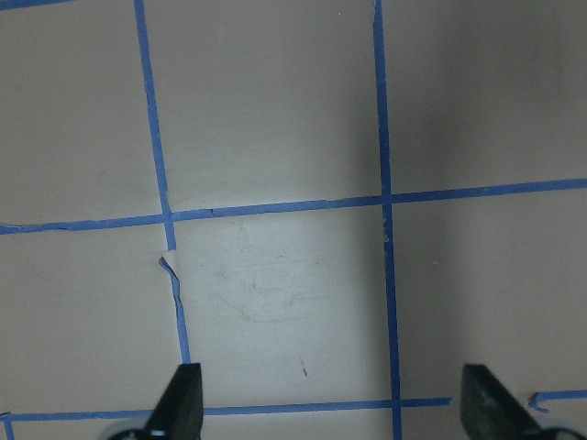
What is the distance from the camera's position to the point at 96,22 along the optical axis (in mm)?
438

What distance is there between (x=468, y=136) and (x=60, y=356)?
0.527m

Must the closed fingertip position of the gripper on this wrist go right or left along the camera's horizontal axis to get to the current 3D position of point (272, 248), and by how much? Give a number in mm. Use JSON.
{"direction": "left", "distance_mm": 39}

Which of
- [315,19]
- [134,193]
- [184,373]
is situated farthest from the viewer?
[134,193]

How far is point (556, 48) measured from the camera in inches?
16.45

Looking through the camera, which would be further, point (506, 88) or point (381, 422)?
point (381, 422)

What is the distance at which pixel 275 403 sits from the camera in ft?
1.643

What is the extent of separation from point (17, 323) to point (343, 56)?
0.482 m

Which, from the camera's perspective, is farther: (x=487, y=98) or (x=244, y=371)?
(x=244, y=371)

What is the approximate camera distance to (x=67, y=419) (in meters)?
0.521

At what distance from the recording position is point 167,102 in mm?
449

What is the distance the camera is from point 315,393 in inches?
19.51

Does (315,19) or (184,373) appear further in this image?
(315,19)

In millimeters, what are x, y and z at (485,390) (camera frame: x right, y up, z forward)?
(57, -51, 127)

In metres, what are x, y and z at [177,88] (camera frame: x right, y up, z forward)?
(-0.126, 0.137, 0.445)

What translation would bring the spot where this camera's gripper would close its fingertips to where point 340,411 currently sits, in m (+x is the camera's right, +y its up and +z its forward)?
(0.039, -0.167, 0.337)

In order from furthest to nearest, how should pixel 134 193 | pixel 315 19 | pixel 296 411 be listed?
pixel 296 411 > pixel 134 193 > pixel 315 19

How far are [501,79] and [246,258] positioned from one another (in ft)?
1.063

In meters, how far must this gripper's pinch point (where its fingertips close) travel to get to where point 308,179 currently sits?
0.310

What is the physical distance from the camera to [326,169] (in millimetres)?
451

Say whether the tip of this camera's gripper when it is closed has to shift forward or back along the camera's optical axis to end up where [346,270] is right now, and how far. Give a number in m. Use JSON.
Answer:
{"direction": "forward", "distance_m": 0.308}

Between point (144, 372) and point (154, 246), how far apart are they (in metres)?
0.156

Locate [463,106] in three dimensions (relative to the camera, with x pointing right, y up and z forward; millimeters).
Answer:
(169, 115, 432)

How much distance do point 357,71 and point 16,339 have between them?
501 mm

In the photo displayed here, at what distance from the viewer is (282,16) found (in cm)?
42.7

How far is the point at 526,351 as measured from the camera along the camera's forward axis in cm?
47.2

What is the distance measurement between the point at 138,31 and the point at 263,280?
295mm
